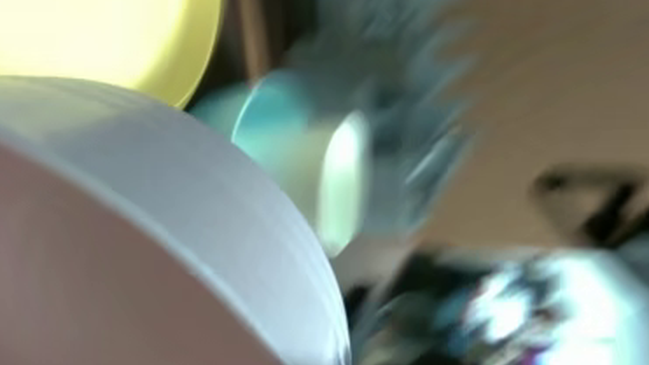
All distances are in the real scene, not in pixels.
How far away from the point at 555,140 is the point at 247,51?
2.259 ft

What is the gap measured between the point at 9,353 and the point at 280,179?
17.9 cm

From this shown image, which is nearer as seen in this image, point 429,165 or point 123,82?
point 123,82

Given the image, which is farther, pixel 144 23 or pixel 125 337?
pixel 144 23

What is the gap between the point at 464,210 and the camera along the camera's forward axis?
1.017 metres

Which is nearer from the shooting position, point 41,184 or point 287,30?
point 41,184

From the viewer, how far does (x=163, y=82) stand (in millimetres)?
294

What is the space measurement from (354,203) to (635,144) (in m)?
0.729

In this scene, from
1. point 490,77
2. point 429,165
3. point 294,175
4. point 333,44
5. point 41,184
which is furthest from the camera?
point 490,77

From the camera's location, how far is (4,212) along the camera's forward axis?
124mm

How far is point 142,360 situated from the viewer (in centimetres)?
13.2

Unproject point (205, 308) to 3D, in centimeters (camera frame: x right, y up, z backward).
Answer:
(-2.6, -2.7, -12.3)

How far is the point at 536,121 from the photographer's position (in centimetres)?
93.1

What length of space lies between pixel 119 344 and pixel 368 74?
368 millimetres

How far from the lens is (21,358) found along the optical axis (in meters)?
0.132

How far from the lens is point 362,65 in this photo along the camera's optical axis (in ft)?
1.501

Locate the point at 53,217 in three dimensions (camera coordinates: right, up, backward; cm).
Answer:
(-5.9, -0.8, -12.5)

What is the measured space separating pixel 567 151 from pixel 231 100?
766 mm

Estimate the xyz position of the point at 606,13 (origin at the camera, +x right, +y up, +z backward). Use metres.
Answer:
(0.429, 0.258, -0.856)

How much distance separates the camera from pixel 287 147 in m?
0.302

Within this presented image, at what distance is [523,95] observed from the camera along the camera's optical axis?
92.6 centimetres

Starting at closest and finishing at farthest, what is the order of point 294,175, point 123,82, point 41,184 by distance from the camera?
1. point 41,184
2. point 123,82
3. point 294,175

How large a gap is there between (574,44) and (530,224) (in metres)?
0.309
